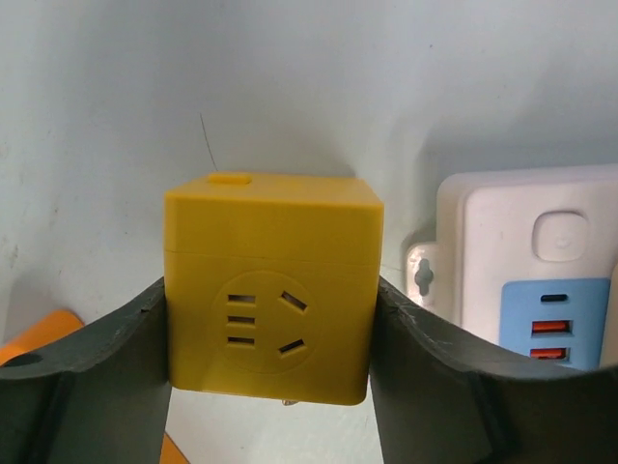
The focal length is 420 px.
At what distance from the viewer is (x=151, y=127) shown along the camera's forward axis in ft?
0.526

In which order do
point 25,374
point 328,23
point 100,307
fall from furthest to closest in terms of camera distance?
point 100,307, point 328,23, point 25,374

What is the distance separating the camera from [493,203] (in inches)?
5.27

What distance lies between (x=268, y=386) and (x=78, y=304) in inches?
4.42

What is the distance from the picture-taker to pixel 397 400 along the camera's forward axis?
0.350 feet

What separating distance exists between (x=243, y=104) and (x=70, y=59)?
0.071 metres

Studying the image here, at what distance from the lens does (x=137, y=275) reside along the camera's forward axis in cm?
17.5

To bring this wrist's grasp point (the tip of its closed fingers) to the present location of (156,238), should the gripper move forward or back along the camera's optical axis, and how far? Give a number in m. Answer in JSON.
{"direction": "forward", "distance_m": 0.022}

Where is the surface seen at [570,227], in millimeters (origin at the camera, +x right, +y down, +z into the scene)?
(81, -1, 134)

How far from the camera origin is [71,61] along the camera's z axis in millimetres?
155

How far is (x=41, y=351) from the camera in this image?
78 millimetres

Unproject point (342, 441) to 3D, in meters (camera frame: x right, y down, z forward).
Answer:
(0.015, 0.096, 0.191)

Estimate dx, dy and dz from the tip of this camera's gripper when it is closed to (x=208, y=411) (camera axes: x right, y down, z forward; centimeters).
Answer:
(-3.5, 6.4, 4.1)

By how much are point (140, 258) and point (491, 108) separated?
151mm

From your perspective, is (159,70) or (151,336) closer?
(151,336)

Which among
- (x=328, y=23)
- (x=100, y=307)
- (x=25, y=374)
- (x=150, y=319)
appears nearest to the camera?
(x=25, y=374)

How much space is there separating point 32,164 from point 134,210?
0.047 m

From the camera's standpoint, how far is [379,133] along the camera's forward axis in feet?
0.523

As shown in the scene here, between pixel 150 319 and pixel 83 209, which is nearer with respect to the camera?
pixel 150 319

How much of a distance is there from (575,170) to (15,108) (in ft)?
0.693

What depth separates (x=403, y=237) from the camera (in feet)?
0.552

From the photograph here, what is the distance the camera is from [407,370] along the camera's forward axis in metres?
0.098

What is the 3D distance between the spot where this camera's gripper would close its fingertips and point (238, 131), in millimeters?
61

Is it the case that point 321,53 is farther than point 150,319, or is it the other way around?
point 321,53

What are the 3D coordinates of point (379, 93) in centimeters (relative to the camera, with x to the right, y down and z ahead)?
(2.6, -5.1, 15.6)

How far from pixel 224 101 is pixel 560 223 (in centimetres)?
12.3

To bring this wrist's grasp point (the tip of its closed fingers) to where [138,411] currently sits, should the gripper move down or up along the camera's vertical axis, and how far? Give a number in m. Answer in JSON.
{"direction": "down", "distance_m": 0.021}
